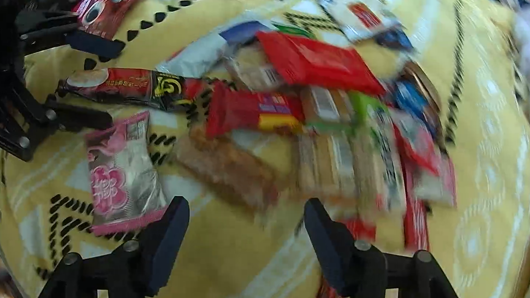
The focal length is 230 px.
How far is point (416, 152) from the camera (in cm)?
12.9
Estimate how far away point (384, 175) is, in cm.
12.9
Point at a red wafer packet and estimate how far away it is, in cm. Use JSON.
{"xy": [231, 110], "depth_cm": 14.2}
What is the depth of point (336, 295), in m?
0.110
